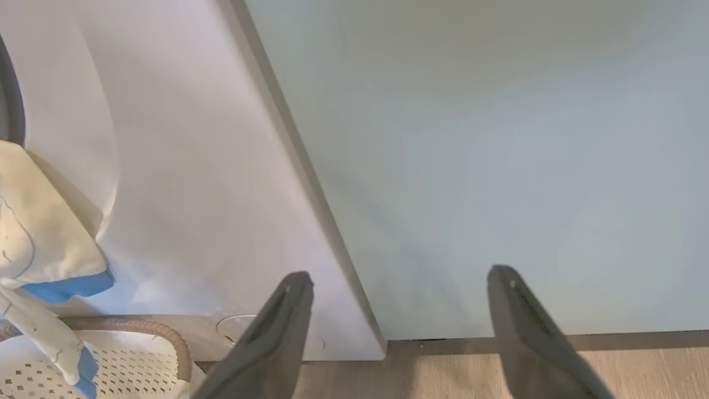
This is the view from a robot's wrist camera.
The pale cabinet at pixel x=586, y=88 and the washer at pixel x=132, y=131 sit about 24.7 centimeters from each other.
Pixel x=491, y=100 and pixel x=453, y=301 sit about 19.7 centimeters from each other.
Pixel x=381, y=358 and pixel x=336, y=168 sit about 28.4 centimeters from each other.
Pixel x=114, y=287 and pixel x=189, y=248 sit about 11.7 centimeters from each other.
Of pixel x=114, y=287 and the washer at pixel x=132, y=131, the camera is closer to the washer at pixel x=132, y=131.
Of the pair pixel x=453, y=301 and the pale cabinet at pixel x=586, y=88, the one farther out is pixel x=453, y=301.
